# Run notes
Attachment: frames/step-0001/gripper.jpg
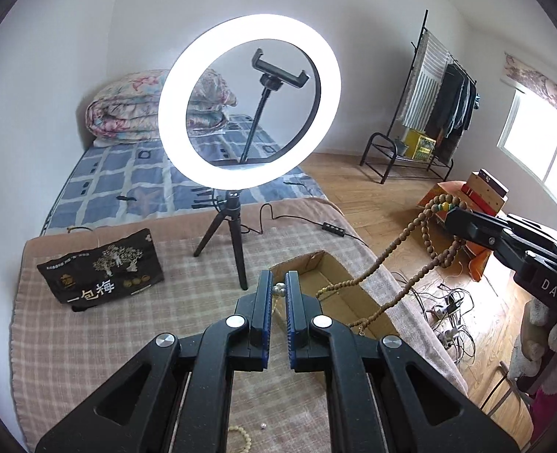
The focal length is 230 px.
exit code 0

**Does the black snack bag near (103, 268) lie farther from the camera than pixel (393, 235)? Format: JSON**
{"result": false}

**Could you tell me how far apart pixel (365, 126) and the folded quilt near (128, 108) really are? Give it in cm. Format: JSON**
{"result_cm": 203.2}

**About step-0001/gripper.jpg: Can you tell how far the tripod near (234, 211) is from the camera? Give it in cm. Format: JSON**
{"result_cm": 38.5}

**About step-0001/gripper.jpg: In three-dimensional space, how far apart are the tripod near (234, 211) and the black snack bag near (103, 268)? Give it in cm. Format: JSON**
{"result_cm": 26.0}

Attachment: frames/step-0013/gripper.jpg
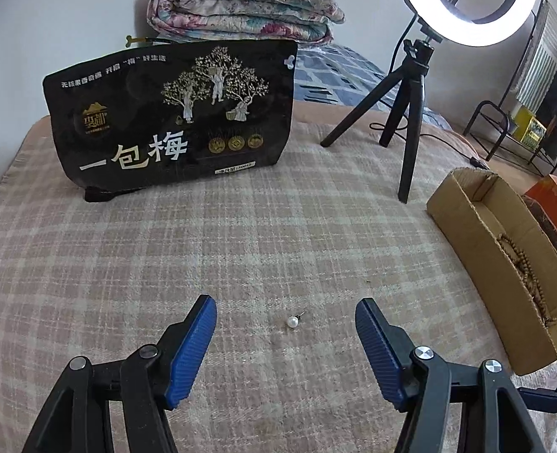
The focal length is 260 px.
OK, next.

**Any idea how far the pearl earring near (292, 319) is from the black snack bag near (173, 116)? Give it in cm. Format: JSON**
{"result_cm": 19.9}

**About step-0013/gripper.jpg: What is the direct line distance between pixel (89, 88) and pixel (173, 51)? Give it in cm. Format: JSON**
{"result_cm": 7.8}

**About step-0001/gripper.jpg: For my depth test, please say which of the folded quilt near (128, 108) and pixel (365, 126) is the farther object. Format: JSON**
{"result": "pixel (365, 126)"}

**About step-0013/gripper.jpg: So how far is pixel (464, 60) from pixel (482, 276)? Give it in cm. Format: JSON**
{"result_cm": 201.1}

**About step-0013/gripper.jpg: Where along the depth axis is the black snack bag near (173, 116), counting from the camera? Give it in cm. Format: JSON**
{"result_cm": 20.5}

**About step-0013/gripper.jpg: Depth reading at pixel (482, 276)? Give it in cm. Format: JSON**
{"result_cm": 21.1}

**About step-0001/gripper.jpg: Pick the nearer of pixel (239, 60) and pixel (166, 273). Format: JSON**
{"result": "pixel (166, 273)"}

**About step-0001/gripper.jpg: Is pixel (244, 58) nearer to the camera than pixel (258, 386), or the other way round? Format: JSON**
{"result": "pixel (258, 386)"}

